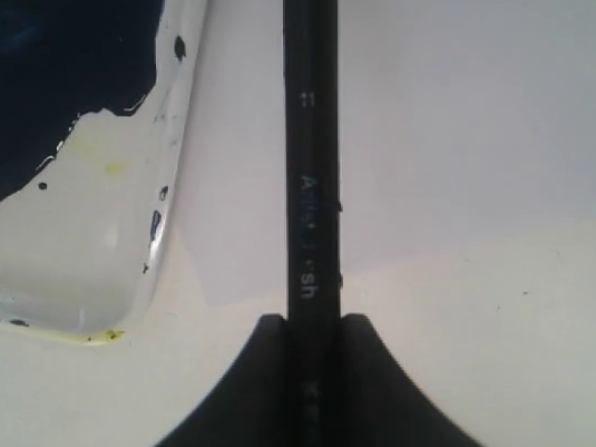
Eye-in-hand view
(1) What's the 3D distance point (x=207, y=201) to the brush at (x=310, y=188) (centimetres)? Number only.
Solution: 13.3
